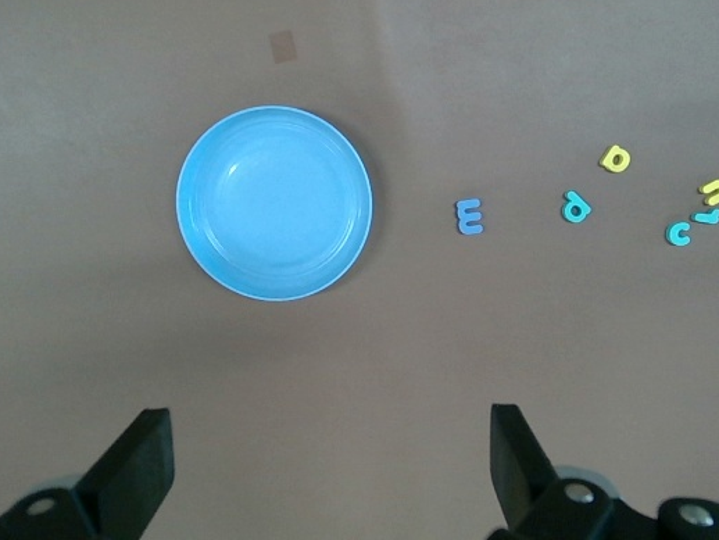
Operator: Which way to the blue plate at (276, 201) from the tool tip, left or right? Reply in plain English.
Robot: With the gripper as reference, the blue plate at (276, 201) sits to the left.
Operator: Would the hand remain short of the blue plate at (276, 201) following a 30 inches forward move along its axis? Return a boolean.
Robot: False
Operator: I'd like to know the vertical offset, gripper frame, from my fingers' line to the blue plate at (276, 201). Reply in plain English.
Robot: Looking through the wrist camera, the vertical separation between the gripper's forward line and the blue plate at (276, 201) is 1.5 inches up.
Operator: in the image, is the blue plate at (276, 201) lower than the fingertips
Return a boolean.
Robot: False.
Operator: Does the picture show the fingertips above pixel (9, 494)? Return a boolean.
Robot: True.
